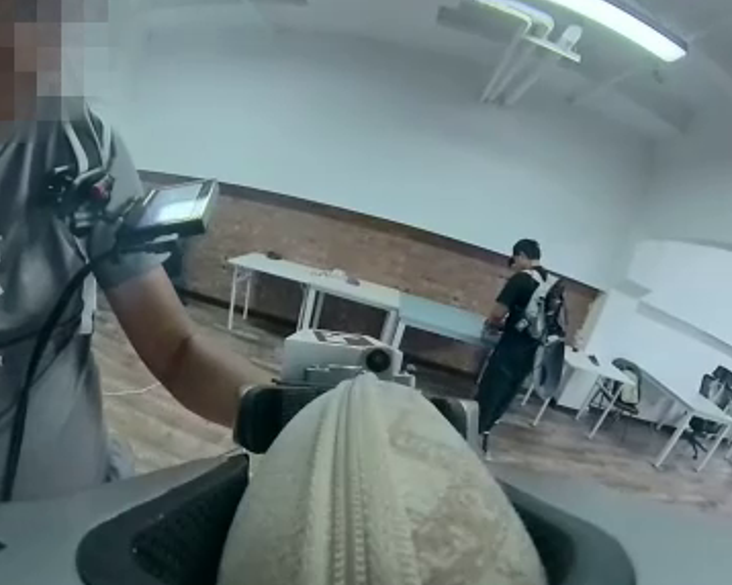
Would you say the point at column 600, row 88 lies more than 3 feet from where the camera is? (Y/N) Y
Measure how far the point at column 542, row 277 and the point at column 158, row 111 are from each other. approx. 15.6 feet
the depth at the point at column 442, row 74? approx. 9.4 feet
Determine whether the point at column 207, row 162 is positioned at a distance of less than 20 feet from the camera. (Y/N) Y
